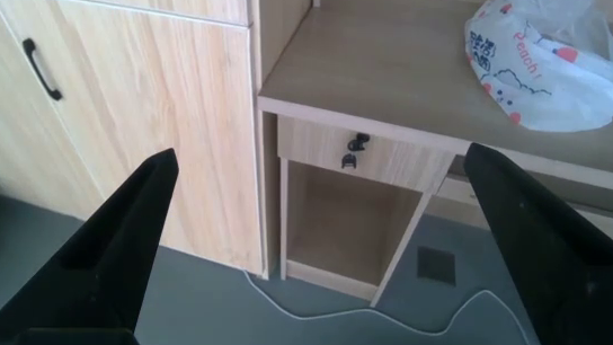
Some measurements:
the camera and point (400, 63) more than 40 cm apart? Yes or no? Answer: Yes.
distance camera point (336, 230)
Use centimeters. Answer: 102.4 cm.
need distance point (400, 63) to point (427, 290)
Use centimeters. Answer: 68.6 cm.
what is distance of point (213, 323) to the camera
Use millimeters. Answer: 951 mm.
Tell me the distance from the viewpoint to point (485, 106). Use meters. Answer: 0.563 m.
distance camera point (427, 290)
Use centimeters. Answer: 104.6 cm.
